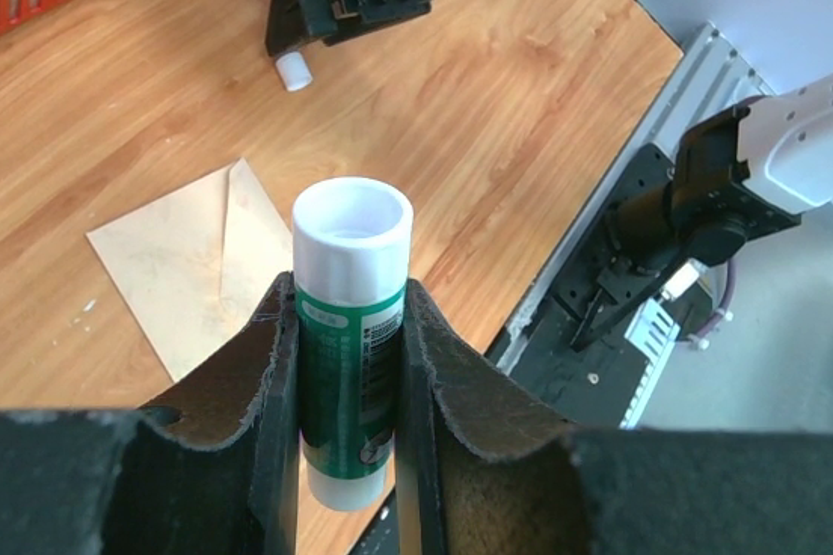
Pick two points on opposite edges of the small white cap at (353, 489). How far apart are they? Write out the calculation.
Actual span ≈ 1.4 cm
Edge pixels: (312, 488), (383, 490)
Span in pixels = √((383 − 312)² + (490 − 488)²) = 71 px
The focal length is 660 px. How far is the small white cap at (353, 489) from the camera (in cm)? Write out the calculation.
Depth = focal length × actual span / span in pixels = 660 × 1.4 / 71 = 13.0 cm
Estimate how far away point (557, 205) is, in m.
0.540
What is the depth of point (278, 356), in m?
0.097
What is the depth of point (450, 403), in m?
0.081
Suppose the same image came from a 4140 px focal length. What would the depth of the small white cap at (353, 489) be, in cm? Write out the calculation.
Depth = focal length × actual span / span in pixels = 4140 × 1.4 / 71 = 81.6 cm
